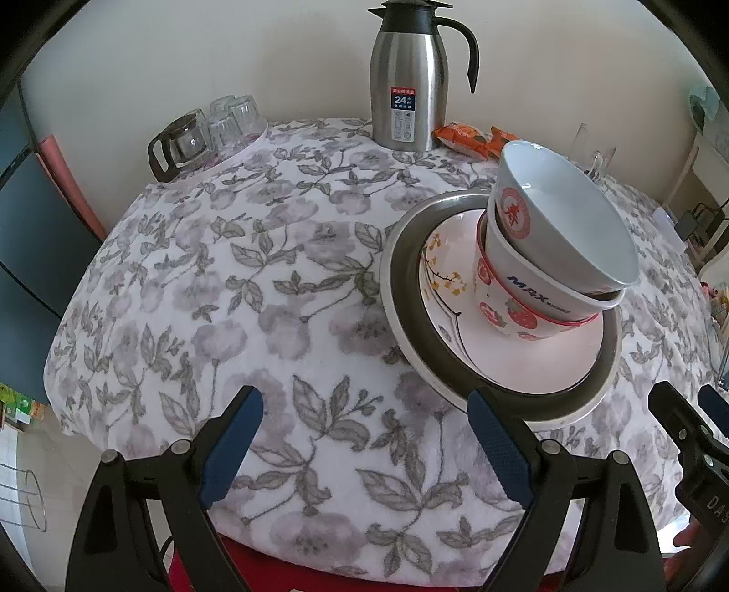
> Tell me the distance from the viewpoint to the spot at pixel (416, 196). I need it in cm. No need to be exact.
The camera is 34 centimetres from the spot at pixel (416, 196).
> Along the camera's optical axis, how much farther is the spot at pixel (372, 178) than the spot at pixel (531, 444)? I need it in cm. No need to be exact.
30 centimetres farther.
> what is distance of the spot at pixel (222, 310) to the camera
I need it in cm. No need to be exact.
Around 27 centimetres.
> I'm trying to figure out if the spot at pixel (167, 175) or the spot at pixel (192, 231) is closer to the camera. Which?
The nearer one is the spot at pixel (192, 231).
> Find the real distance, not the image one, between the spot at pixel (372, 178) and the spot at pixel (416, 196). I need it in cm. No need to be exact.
Straight line: 7 centimetres.
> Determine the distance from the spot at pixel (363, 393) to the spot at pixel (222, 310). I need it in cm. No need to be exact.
Estimated: 17 centimetres.
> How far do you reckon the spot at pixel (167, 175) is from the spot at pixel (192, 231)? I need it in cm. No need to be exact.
The distance is about 22 centimetres.
